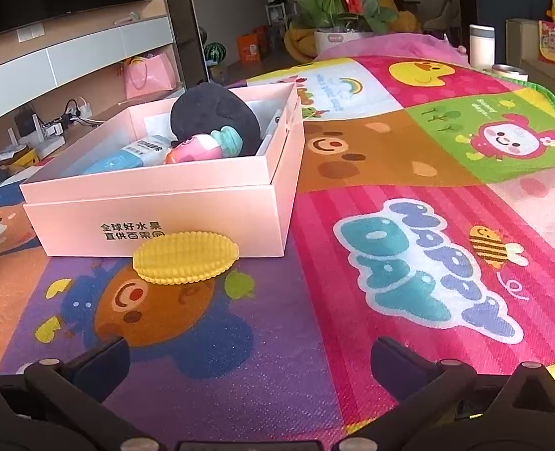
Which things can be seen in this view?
In view are a pink box, a black round item, a pink-and-teal toy, a bottle-like item with a blue label, a bumpy yellow object, a cartoon mat, a potted plant and a pink bag.
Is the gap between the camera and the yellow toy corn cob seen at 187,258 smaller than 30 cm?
yes
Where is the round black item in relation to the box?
The round black item is in the open box.
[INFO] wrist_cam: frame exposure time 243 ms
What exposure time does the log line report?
243 ms
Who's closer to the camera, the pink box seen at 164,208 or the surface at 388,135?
the pink box seen at 164,208
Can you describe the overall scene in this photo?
A brightly patterned cartoon mat covers a surface in an indoor room, with an open pink box holding several items standing on it. A bumpy yellow object lies in front of the box, and dark gripper fingers show at the bottom edge. Shelving, a leafy plant and other household things are in the background.
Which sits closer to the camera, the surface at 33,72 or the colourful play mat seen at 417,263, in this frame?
the colourful play mat seen at 417,263
